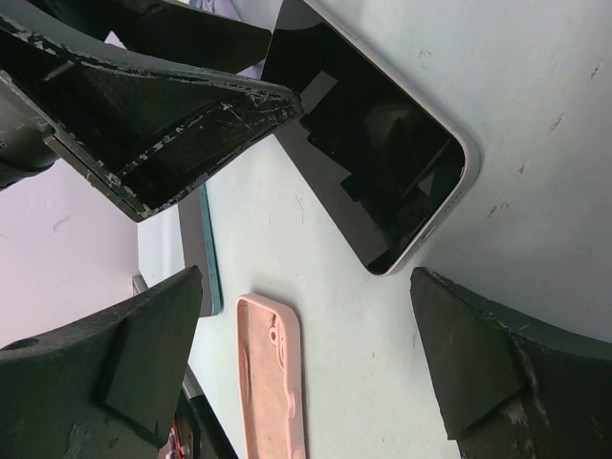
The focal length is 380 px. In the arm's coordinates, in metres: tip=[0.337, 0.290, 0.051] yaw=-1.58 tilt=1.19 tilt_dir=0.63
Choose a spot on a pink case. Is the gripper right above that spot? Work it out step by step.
Pink case: pixel (269, 325)
Spot straight below the gripper: (370, 266)
Offset right in the picture ~ -0.105 m
Offset up in the picture ~ -0.053 m
Picture right, in the arm's axes = (cos(yaw), sin(yaw)) = (cos(-1.58), sin(-1.58)) = (-0.009, -1.000)
Picture up, in the arm's axes = (-sin(yaw), cos(yaw)) = (1.000, -0.009)
Move = offset right * picture right + offset up * picture up = -0.105 * (-0.009, -1.000) + (-0.053) * (1.000, -0.009) = (-0.052, 0.105) m
Target = tip + move = (0.337, 0.290) + (-0.052, 0.105) = (0.285, 0.395) m
Distance to move = sqrt((-0.052)**2 + 0.105**2) = 0.117 m
Lined up (within 0.02 m)? 0.117 >= 0.02, so no
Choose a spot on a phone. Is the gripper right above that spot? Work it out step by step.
Phone: pixel (383, 158)
Spot straight below the gripper: (370, 266)
Offset right in the picture ~ 0.010 m
Offset up in the picture ~ 0.047 m
Picture right, in the arm's axes = (cos(yaw), sin(yaw)) = (cos(-1.58), sin(-1.58)) = (-0.009, -1.000)
Picture up, in the arm's axes = (-sin(yaw), cos(yaw)) = (1.000, -0.009)
Move = offset right * picture right + offset up * picture up = 0.010 * (-0.009, -1.000) + 0.047 * (1.000, -0.009) = (0.047, -0.010) m
Target = tip + move = (0.337, 0.290) + (0.047, -0.010) = (0.384, 0.280) m
Distance to move = sqrt(0.047**2 + (-0.010)**2) = 0.048 m
Lined up (within 0.02 m)? 0.048 >= 0.02, so no
